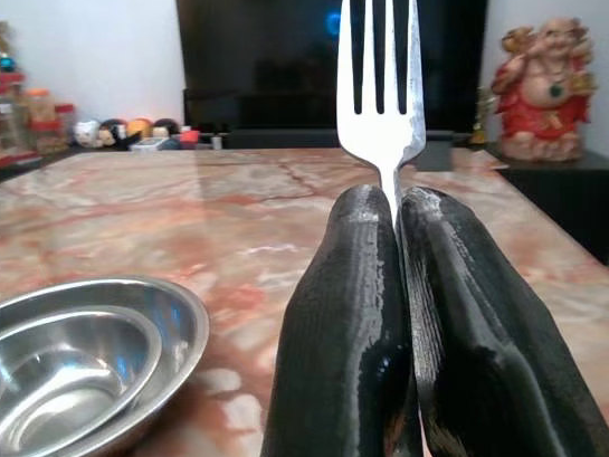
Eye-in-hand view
Input: Need depth of the fork @ column 382, row 135 from the camera. (Unit: centimeters) Leave out the unit.
Output: 11.7
Input: Need depth of the spot at column 239, row 411 from the camera. (Unit: centimeters) Leave out the unit.
Output: 25.7
Input: Need depth of the spot at column 76, row 218 from the camera. (Unit: centimeters) Leave out the unit.
Output: 58.9
